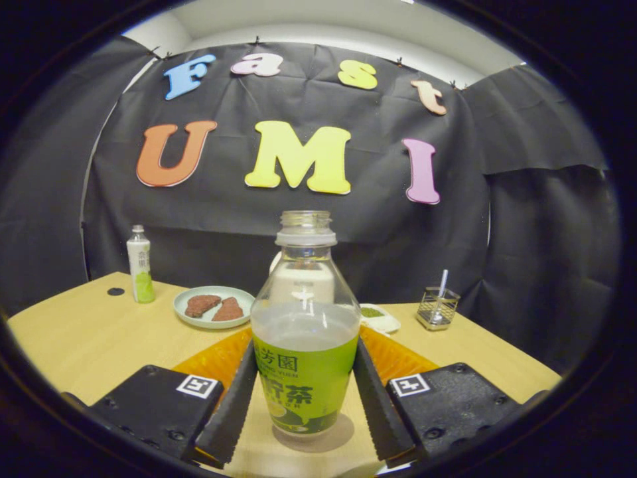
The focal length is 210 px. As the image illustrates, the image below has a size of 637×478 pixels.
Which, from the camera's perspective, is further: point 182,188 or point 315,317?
point 182,188

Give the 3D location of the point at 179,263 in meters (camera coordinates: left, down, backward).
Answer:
(0.434, 0.086, -0.566)

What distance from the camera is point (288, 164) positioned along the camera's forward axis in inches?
24.96

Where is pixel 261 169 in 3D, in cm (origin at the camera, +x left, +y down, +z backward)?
(17.3, -24.9, -61.8)

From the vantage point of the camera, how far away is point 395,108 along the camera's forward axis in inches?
27.04

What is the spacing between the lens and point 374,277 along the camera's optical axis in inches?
27.33

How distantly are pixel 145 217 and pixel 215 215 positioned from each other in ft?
0.86

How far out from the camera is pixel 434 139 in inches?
27.76

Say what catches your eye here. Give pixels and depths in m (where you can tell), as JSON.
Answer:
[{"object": "pale green plate", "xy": [185, 315], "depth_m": 0.334}, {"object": "wooden table", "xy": [82, 339]}, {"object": "orange coaster", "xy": [209, 362], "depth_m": 0.084}, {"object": "white cup", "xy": [276, 261]}, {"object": "small white dish", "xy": [384, 321], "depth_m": 0.453}, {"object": "bottle", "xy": [304, 331], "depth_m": 0.091}]

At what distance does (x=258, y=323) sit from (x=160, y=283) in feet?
2.12

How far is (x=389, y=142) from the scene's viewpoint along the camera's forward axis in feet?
2.26

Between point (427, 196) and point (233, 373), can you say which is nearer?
point (233, 373)

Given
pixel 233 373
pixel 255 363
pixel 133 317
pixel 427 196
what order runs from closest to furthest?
pixel 233 373, pixel 255 363, pixel 133 317, pixel 427 196

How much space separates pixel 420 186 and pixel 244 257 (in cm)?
66.9

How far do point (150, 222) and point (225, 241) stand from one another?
284 mm

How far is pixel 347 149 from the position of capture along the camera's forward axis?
66.8 cm

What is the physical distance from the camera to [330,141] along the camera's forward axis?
2.156 feet

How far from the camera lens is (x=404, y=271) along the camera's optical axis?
71.4 centimetres
